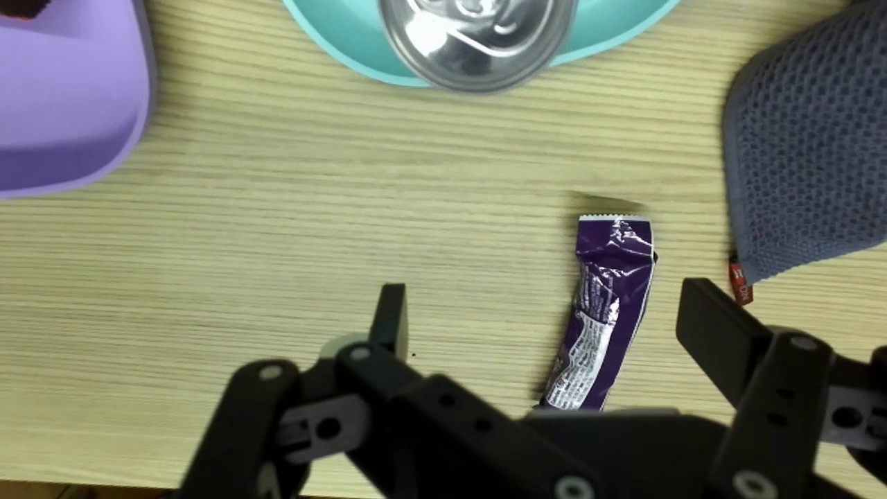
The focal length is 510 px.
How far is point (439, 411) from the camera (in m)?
0.086
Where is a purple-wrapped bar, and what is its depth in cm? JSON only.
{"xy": [613, 305], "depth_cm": 26.9}
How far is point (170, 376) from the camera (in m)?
0.329
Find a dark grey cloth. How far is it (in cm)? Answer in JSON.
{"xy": [817, 152], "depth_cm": 23.8}
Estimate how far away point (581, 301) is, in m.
0.280
